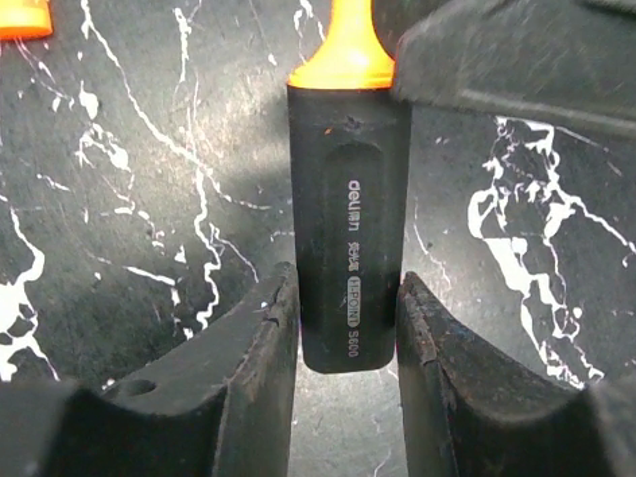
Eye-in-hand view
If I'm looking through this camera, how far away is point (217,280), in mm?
Roughly 225 millimeters
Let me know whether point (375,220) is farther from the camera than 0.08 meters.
Yes
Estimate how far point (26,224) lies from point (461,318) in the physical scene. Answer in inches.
Roughly 7 inches
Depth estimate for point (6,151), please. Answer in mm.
Roughly 208 millimeters
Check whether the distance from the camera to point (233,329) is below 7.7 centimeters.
No
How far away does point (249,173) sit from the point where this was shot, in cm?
Roughly 23 centimeters
